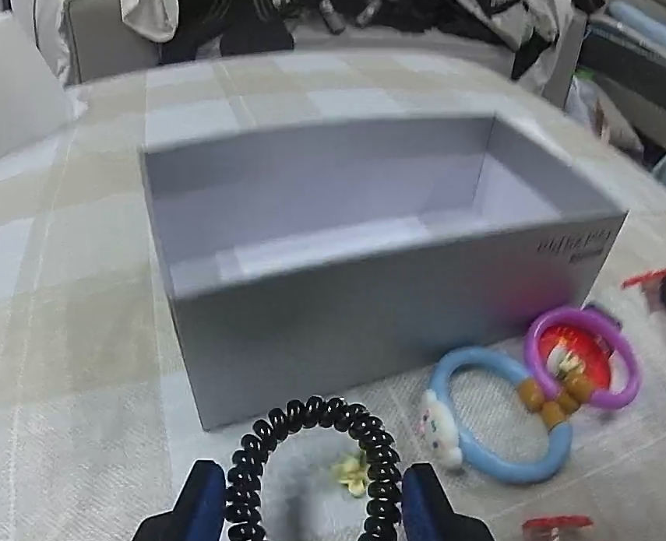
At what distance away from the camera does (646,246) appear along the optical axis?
282 mm

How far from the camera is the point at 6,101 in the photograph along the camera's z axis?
1.020 ft

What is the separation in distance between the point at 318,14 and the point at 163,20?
1.261 feet

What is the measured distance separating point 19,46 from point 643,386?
0.492 m

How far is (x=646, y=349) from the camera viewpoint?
20.5cm

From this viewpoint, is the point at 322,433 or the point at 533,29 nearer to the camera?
the point at 322,433

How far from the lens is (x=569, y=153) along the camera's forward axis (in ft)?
1.257

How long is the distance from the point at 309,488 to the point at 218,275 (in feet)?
0.358

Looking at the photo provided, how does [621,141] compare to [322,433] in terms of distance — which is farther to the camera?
[621,141]

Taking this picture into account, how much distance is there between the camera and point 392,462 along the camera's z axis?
0.399 ft

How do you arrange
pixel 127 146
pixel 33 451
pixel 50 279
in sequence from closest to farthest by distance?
pixel 33 451
pixel 50 279
pixel 127 146

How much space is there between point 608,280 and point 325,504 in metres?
0.205

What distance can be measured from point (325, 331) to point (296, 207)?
0.098 meters

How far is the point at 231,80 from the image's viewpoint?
449 mm

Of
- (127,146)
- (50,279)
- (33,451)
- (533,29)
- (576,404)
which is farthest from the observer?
(533,29)

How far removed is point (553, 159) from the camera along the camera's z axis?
209 mm

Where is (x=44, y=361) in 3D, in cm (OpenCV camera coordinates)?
(-12.0, 3.4, 17.2)

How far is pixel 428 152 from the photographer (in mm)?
242

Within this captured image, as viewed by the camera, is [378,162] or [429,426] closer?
[429,426]

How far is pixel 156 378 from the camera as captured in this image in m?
0.170

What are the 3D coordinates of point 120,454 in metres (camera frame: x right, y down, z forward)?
(-0.073, 0.061, 0.144)

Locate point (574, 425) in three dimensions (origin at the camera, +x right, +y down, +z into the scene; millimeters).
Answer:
(97, 58, 167)

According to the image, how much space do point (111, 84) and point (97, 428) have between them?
428mm
